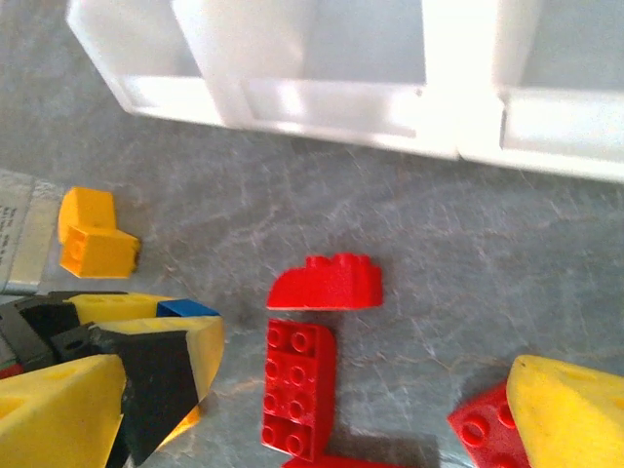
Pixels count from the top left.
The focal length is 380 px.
**Question:** Please give distance of the point at column 356, row 450 from the point at column 589, row 370.
[1] 6.4 cm [2] 13.6 cm
**Answer:** 2

**Question:** Please give distance of the point at column 15, row 380 from the point at column 534, row 218.
[1] 30.5 cm [2] 17.3 cm
**Answer:** 2

**Question:** Please give distance of the point at column 339, row 124 from the point at column 217, row 49.
[1] 13.9 cm [2] 6.8 cm [3] 3.3 cm [4] 28.5 cm
**Answer:** 2

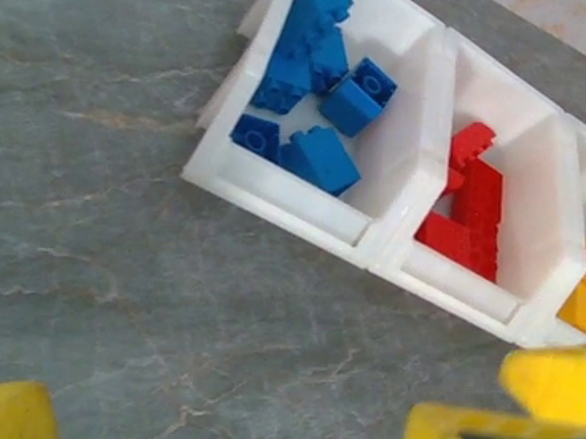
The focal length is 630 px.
**Question:** Please give distance of the point at column 496, row 314 from the point at column 153, row 223.
[1] 21.8 cm [2] 11.5 cm
**Answer:** 1

**Question:** Please give distance of the point at column 19, row 131 from the point at column 524, row 3.
[1] 58.9 cm [2] 126.3 cm [3] 270.8 cm
**Answer:** 1

**Question:** Please give distance of the point at column 269, row 75 from the point at column 349, row 123.
[1] 7.1 cm [2] 15.2 cm
**Answer:** 1

